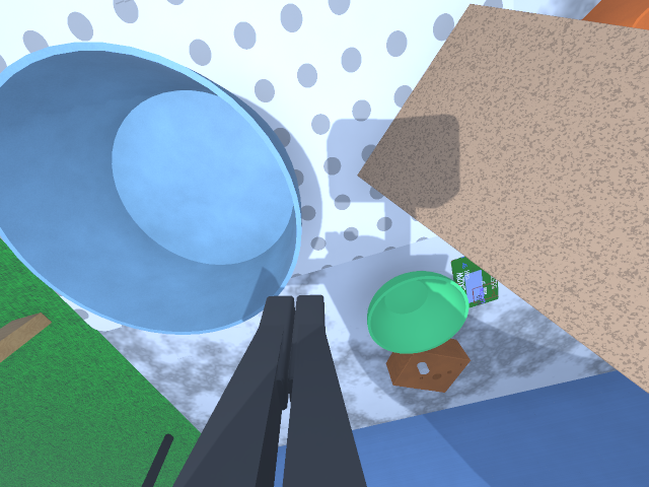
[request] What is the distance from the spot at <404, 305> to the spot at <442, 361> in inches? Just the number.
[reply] 3.6
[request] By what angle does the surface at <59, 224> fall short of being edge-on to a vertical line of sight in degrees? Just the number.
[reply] 3
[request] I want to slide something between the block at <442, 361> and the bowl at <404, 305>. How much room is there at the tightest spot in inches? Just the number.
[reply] 0.2
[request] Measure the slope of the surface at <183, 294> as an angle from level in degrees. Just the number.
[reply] 86
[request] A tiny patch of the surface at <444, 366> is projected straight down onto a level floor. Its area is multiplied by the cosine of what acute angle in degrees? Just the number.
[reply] 2
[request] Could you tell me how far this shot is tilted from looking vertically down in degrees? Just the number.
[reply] 27
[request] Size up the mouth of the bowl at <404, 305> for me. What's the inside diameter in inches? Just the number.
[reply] 4.3
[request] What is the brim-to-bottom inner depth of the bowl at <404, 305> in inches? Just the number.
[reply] 1.5
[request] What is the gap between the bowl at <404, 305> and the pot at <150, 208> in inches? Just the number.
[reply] 4.4
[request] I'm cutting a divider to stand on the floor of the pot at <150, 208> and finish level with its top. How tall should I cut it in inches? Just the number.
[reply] 3.6
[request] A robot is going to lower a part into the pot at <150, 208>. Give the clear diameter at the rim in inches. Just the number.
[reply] 7.0
